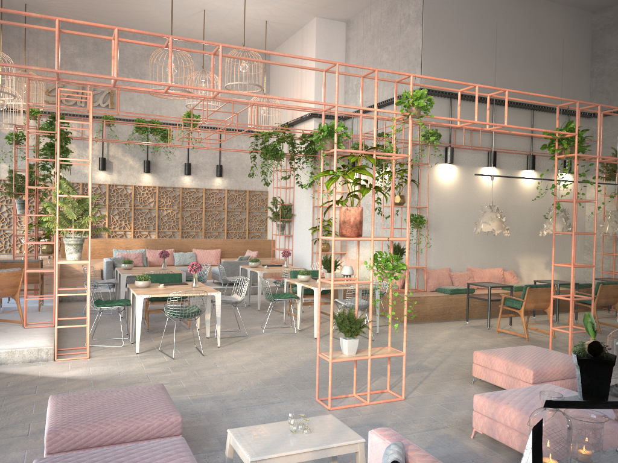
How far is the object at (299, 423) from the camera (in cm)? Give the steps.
Edges: (287, 420), (309, 420)
Actual span ≈ 15.6 cm
Apparent span = 309 - 287 = 22 px
Focal length ≈ 540 px
Depth = focal length · actual span / apparent span = 540 · 15.6 / 22 = 382.9 cm
